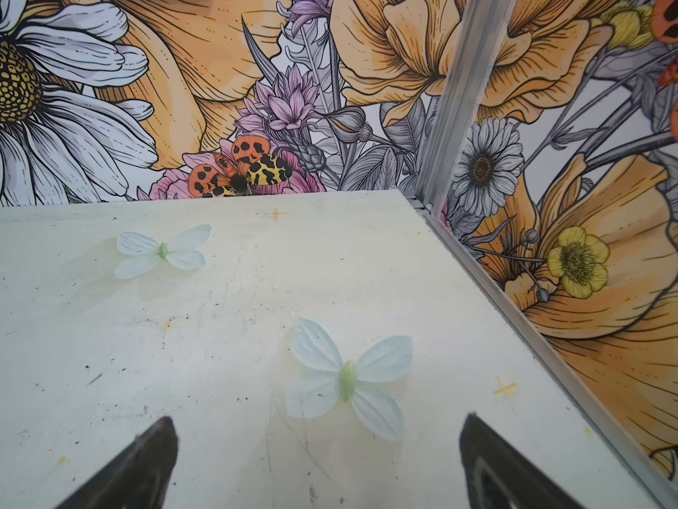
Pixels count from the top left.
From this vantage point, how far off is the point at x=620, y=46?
roughly 26.6 cm
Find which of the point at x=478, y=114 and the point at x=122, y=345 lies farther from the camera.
the point at x=478, y=114
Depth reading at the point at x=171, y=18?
roughly 31.0 cm
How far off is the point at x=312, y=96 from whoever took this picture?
roughly 39.2 cm
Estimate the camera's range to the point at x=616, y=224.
roughly 27.0 cm
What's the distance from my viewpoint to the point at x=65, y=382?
roughly 19.0 cm
